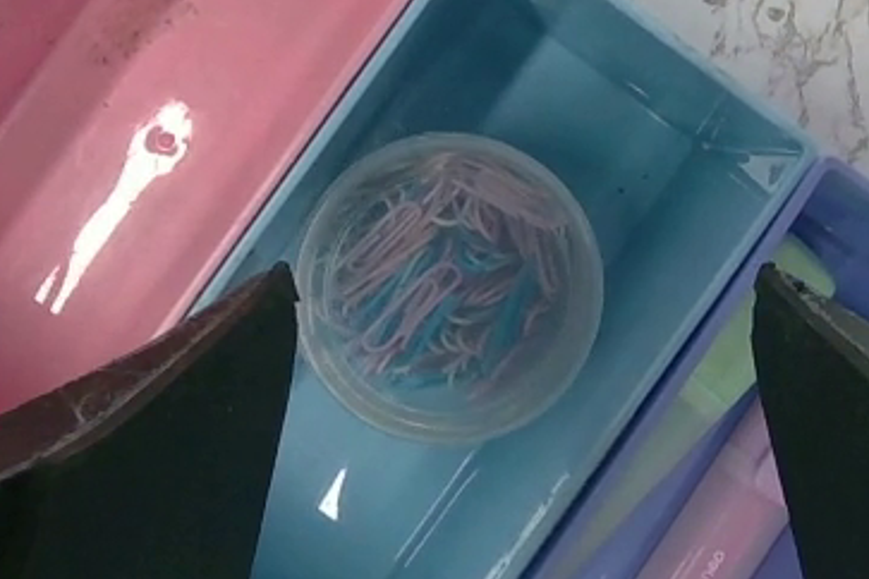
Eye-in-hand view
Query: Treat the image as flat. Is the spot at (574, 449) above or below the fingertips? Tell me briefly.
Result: In the image, the spot at (574, 449) is below the fingertips.
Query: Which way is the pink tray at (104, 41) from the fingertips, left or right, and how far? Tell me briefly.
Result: 10.0 cm to the left, approximately.
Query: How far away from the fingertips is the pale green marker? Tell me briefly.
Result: Close to 8.8 cm.
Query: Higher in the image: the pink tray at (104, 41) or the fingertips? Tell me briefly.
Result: The pink tray at (104, 41) is higher in the image.
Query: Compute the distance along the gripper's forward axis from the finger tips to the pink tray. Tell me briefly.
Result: About 8.6 cm.
